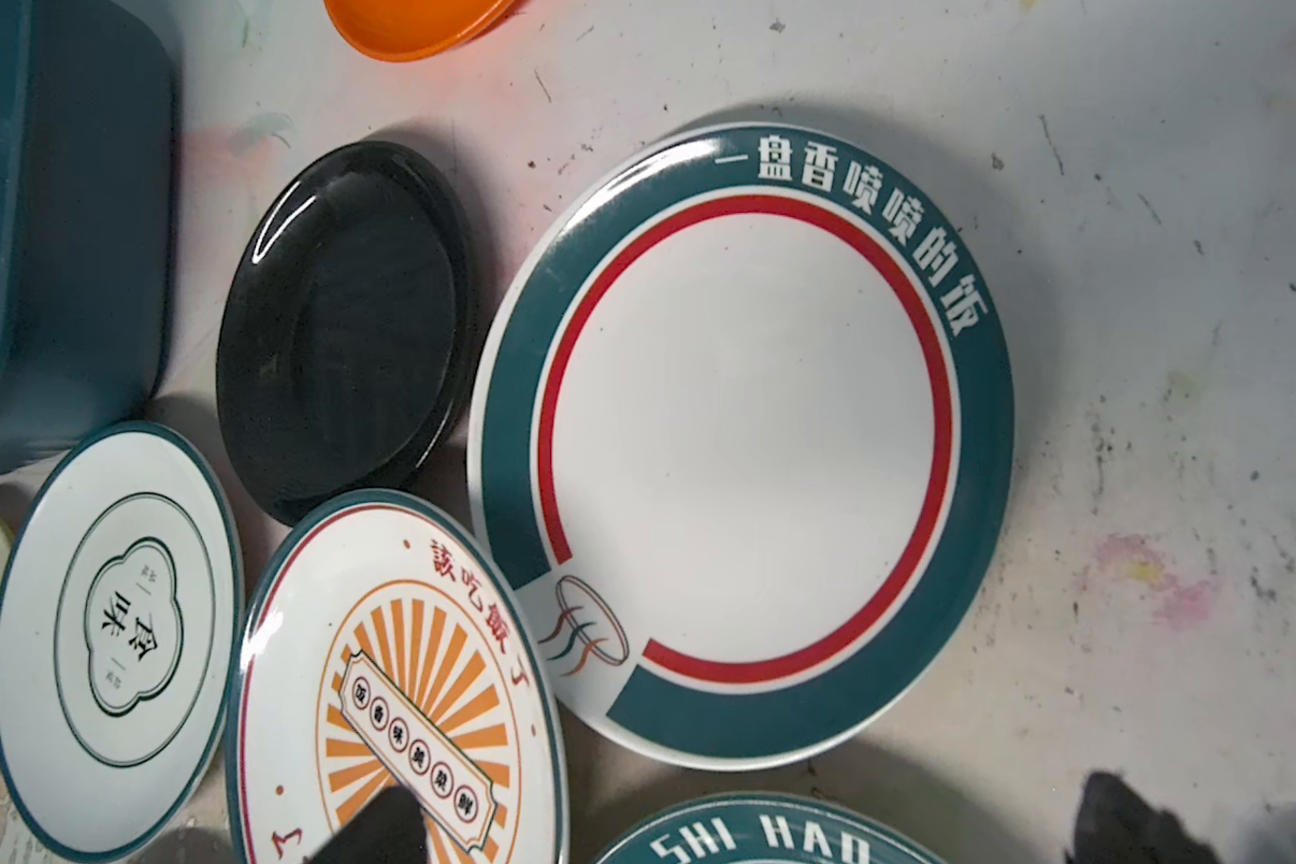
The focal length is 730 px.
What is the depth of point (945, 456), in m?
0.197
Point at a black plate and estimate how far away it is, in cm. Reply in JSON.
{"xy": [350, 303], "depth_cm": 31.3}
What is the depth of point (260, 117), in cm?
37.2
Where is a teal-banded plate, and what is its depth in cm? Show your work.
Location: (745, 406)
Edge pixels: (619, 171), (879, 712)
Size in the image = √((879 − 619)² + (712 − 171)²) = 600 px
Physical size ≈ 17.9 cm
Distance from the camera = focal length × physical size ÷ size in the image = 730 × 17.9 ÷ 600 = 21.8 cm
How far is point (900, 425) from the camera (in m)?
0.207
